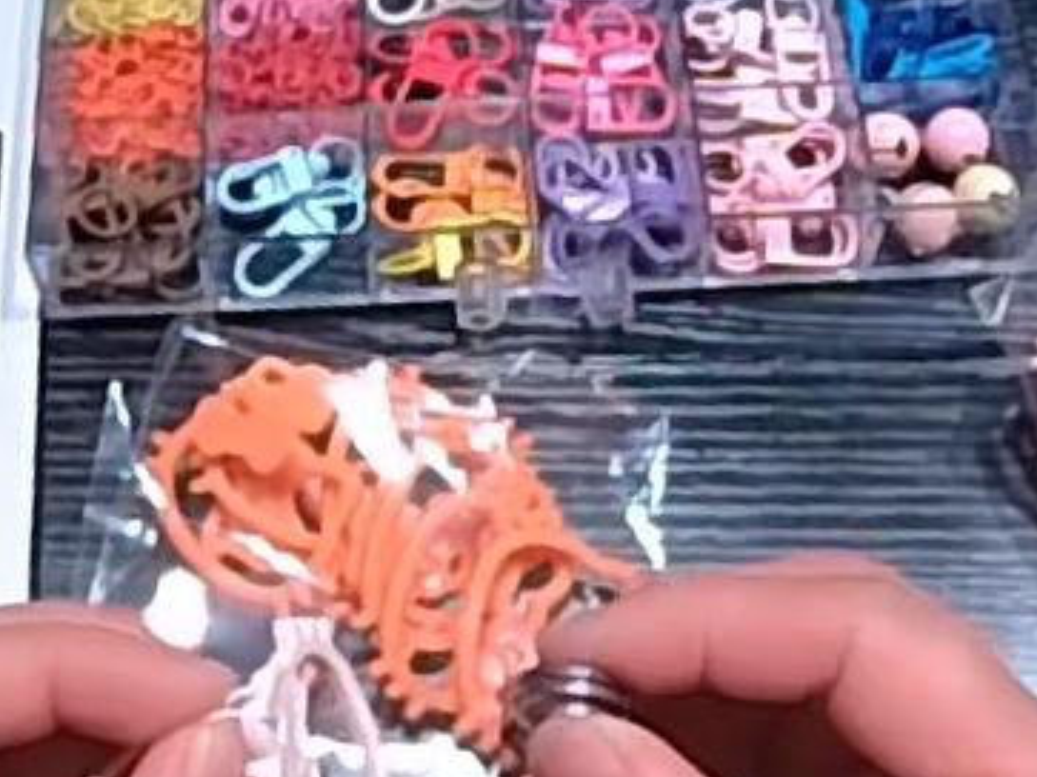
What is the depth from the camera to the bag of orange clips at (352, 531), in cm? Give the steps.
Opposite edges: (174, 416), (537, 664)
Real span parallel to the image plane ≈ 8.2 cm
Apparent span = √((537 − 174)² + (664 − 416)²) = 440 px
Focal length ≈ 1800 px
Depth = focal length × real span ÷ apparent span = 1800 × 8.2 ÷ 440 = 33.5 cm
